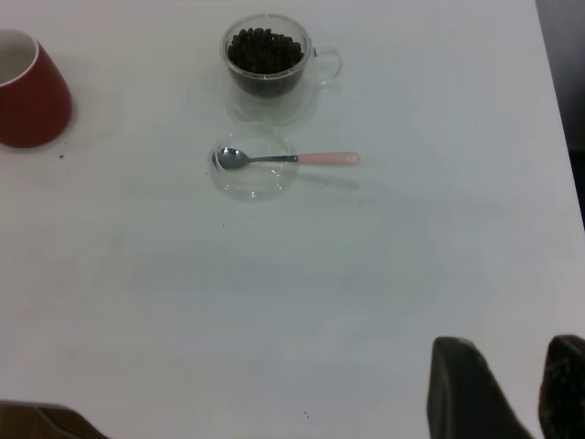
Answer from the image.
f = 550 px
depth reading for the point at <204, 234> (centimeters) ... 52.7
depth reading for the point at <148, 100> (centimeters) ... 60.7
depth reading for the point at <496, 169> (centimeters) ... 55.7
